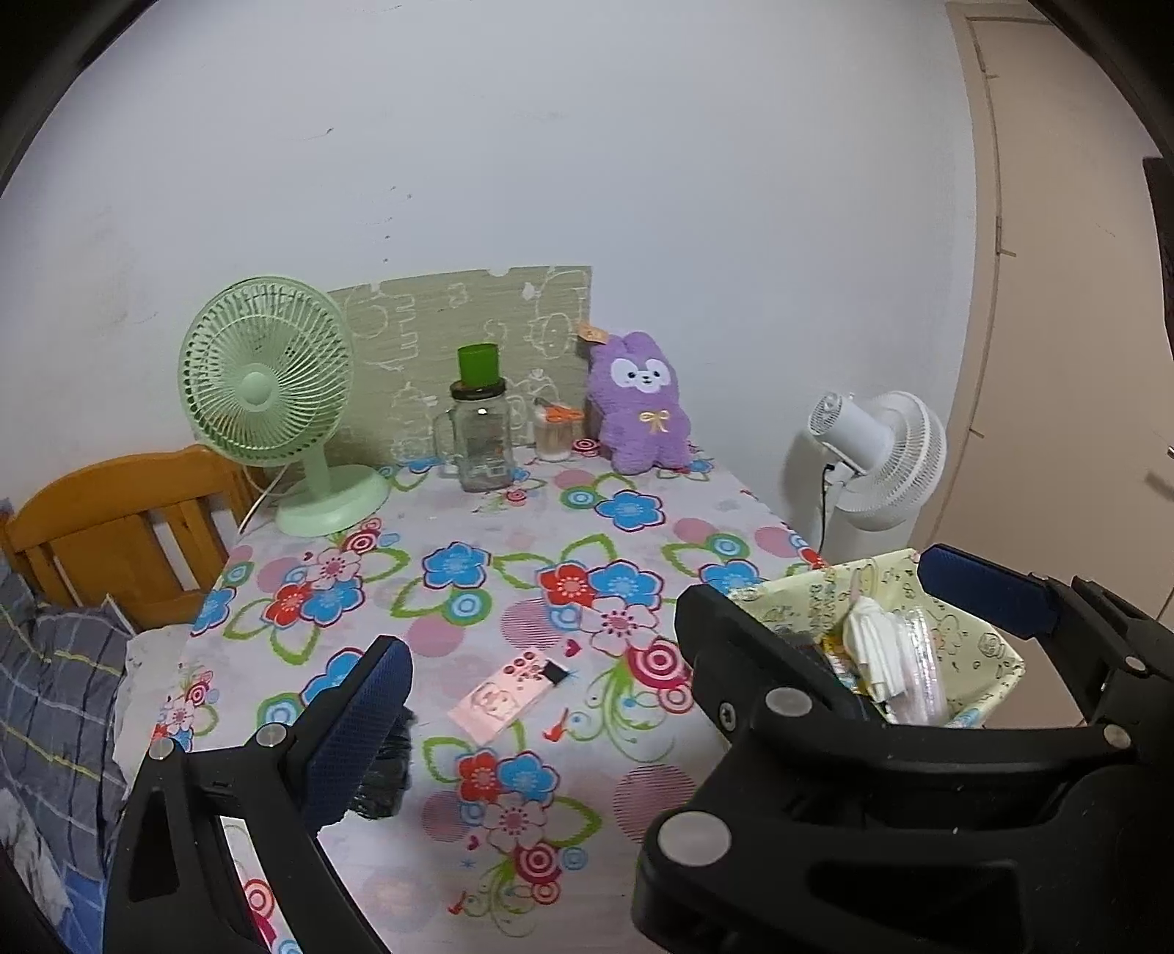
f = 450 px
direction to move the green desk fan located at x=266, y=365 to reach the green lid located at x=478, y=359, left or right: right
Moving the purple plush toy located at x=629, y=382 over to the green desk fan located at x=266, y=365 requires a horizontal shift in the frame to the left.
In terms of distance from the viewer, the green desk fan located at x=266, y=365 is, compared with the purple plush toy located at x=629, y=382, closer.
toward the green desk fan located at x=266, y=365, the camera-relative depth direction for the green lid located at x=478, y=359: closer
